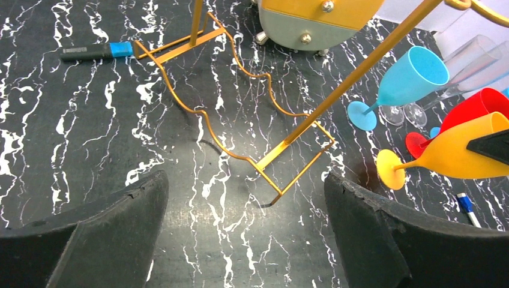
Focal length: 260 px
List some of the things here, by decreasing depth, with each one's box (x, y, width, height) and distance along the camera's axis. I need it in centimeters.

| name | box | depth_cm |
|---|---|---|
| blue and white marker | [457, 193, 24, 35] | 54.0 |
| gold metal rack | [134, 0, 375, 206] | 53.8 |
| yellow and gray appliance | [251, 0, 133, 55] | 50.7 |
| clear champagne flute | [403, 41, 106, 86] | 47.4 |
| red plastic goblet | [405, 88, 104, 70] | 46.9 |
| blue plastic goblet | [347, 46, 103, 85] | 46.3 |
| black and blue marker | [60, 42, 74, 19] | 42.3 |

